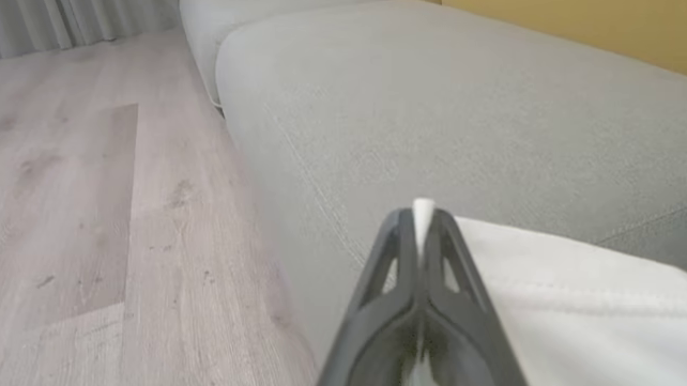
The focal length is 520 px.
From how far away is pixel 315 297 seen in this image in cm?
51.4

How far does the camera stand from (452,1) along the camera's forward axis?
133.8 centimetres

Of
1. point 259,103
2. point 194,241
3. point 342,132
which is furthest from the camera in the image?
point 194,241

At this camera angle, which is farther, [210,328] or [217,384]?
[210,328]

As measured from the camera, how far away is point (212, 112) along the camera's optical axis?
1791 millimetres

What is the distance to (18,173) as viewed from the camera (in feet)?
5.083

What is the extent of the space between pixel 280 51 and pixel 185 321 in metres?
0.486

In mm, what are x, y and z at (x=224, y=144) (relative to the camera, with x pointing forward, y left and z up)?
(1534, 332, 138)

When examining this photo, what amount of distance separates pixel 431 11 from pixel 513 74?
1.669 ft

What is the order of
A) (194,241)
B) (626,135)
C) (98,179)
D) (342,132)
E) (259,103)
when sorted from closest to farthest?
1. (626,135)
2. (342,132)
3. (259,103)
4. (194,241)
5. (98,179)

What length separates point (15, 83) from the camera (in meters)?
2.456

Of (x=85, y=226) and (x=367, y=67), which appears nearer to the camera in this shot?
(x=367, y=67)

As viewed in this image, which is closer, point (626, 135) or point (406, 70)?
point (626, 135)

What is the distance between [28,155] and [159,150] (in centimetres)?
42.5

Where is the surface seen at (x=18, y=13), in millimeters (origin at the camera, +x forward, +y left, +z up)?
(2907, 1683, 941)

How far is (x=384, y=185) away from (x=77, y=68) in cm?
246.7

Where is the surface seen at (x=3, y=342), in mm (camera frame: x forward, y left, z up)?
(934, 558, -247)

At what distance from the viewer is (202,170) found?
1412mm

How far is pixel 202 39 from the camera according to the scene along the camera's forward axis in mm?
1528

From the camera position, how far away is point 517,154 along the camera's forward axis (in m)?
0.485

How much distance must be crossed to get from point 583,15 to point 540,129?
1.615 ft

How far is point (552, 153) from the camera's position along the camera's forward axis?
480 millimetres

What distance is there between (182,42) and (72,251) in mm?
1885
